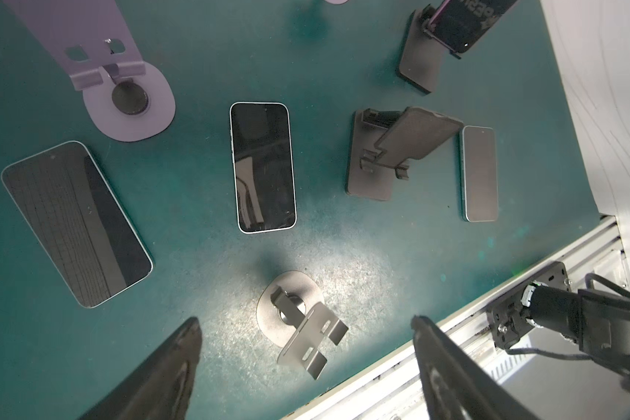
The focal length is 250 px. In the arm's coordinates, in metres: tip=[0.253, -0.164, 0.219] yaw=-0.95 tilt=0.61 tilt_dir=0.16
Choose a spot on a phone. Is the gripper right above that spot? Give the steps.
Phone: pixel (262, 157)
Going straight down, the gripper lands at: (249, 251)
Error right in the image ≈ 0.014 m
Error up in the image ≈ 0.107 m
Image right, in the arm's axes = (cos(yaw), sin(yaw)) = (cos(-0.95), sin(-0.95)) = (0.582, -0.813)
Image up, in the arm's axes = (-sin(yaw), cos(yaw)) = (0.813, 0.582)
Move = error right × image right + error up × image up = 0.014 × (0.582, -0.813) + 0.107 × (0.813, 0.582) = (0.095, 0.051) m
Target = tip + move = (0.253, -0.164) + (0.095, 0.051) = (0.348, -0.113) m
Length of the move = √(0.095² + 0.051²) = 0.108 m
Lined up (within 0.02 m)? 0.108 ≥ 0.02, so no
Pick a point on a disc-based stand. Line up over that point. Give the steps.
Disc-based stand: pixel (68, 12)
Going straight down, the gripper lands at: (249, 251)
Error right in the image ≈ -0.138 m
Error up in the image ≈ 0.175 m
Image right, in the arm's axes = (cos(yaw), sin(yaw)) = (cos(-0.95), sin(-0.95)) = (0.582, -0.813)
Image up, in the arm's axes = (-sin(yaw), cos(yaw)) = (0.813, 0.582)
Move = error right × image right + error up × image up = -0.138 × (0.582, -0.813) + 0.175 × (0.813, 0.582) = (0.062, 0.214) m
Target = tip + move = (0.253, -0.164) + (0.062, 0.214) = (0.315, 0.050) m
Length of the move = √(0.062² + 0.214²) = 0.223 m
Lined up before the move (within 0.02 m)? 0.223 ≥ 0.02, so no
